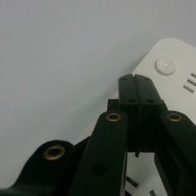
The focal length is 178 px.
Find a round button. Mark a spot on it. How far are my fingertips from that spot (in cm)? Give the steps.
Where the fingertips would meet: at (128, 90), depth ≈ 10.8 cm
Round button: at (166, 66), depth ≈ 12.8 cm
Forward = object depth − fingertip depth = 12.8 − 10.8 = 2.0 cm
Right of the fingertips ≈ 2.8 cm
Down from the fingertips ≈ -1.8 cm
Total distance = √(forward² + right² + down²) = √(2.0² + 2.8² + (-1.8)²) = 3.9 cm
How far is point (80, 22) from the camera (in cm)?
18.6
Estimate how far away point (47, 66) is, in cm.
16.0
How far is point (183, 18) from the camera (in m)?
0.199
